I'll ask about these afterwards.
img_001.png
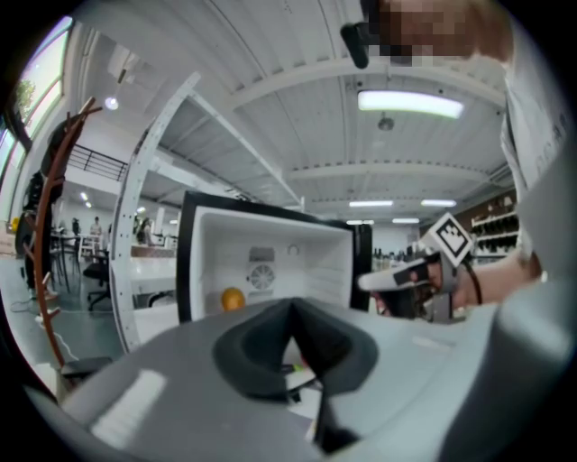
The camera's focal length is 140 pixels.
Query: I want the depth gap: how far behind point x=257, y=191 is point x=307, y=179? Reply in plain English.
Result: Around 1.28 metres deeper.
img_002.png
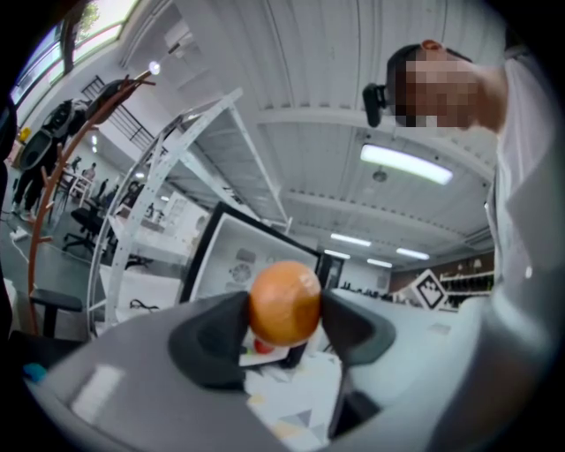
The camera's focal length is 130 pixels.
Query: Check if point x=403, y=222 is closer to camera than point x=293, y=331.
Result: nope
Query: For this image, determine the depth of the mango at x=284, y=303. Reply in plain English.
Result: The camera is 0.08 metres from the mango at x=284, y=303.
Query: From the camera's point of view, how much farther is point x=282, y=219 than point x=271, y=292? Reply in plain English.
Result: By about 1.97 metres.
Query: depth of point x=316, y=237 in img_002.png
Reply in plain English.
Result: 5.24 metres from the camera.
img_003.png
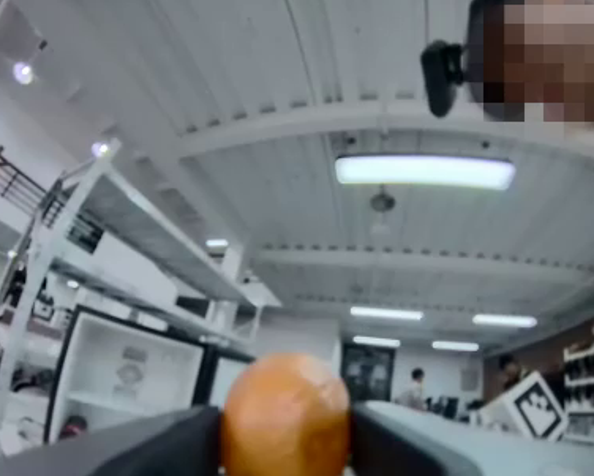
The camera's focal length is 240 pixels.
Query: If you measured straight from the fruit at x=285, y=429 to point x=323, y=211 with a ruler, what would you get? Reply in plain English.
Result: That's roughly 2.53 metres.
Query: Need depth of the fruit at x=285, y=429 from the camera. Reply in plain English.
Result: Approximately 0.08 metres.
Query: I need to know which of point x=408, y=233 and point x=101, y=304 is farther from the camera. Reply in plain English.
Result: That's point x=101, y=304.
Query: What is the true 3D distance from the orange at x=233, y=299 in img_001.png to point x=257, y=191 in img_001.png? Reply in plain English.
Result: About 1.49 metres.
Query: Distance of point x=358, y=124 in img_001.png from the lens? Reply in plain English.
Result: 1.49 metres from the camera.
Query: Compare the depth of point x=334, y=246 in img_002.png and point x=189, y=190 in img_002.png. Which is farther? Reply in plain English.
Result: Point x=334, y=246 in img_002.png is the farther one.
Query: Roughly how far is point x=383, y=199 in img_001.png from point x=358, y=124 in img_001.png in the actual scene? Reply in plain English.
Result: 2.91 metres or so.
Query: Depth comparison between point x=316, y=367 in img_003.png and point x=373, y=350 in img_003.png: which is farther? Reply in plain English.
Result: I'd go with point x=373, y=350 in img_003.png.
